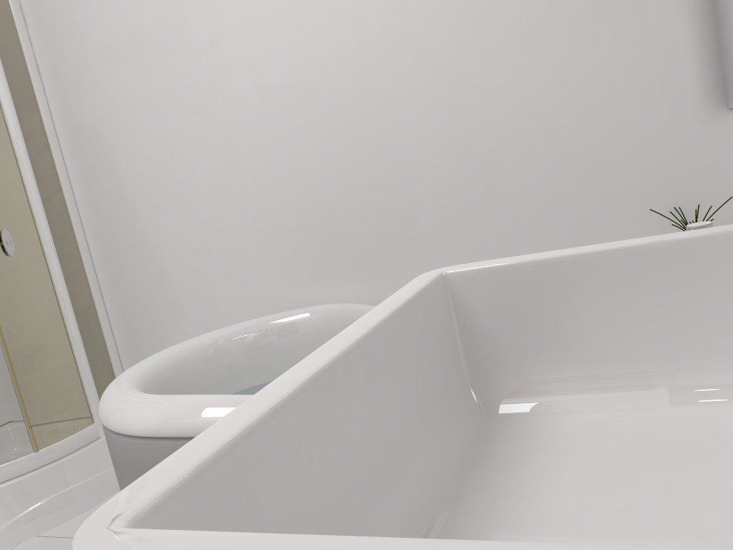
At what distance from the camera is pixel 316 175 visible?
92.1 inches

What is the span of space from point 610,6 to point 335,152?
993 mm

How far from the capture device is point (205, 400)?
1.49m

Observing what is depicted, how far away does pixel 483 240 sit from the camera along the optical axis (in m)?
2.15

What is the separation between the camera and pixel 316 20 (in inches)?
86.9

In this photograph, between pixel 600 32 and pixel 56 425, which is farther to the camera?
pixel 56 425

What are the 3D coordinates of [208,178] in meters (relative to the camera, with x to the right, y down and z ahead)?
(-0.63, -0.38, 2.52)

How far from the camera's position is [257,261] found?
8.26ft

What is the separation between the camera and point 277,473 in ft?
1.44

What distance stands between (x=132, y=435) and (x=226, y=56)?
4.80ft

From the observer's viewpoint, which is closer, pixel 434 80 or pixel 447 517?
pixel 447 517

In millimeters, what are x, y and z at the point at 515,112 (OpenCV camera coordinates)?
(474, -520, 2026)

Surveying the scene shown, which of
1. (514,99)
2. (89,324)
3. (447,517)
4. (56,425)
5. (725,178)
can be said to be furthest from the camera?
(89,324)

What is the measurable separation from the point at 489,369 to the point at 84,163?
2.42 m

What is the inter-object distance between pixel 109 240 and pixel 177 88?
2.49 feet

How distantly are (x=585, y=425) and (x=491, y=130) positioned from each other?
4.84ft

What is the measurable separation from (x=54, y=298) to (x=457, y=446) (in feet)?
7.63

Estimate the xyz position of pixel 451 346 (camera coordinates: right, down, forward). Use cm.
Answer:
(11, 9, 84)

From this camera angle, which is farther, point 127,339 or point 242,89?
point 127,339

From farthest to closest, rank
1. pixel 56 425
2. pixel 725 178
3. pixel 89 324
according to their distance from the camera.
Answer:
pixel 89 324 > pixel 56 425 > pixel 725 178

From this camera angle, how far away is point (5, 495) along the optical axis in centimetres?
240

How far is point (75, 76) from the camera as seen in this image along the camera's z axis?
266cm

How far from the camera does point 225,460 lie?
39 cm
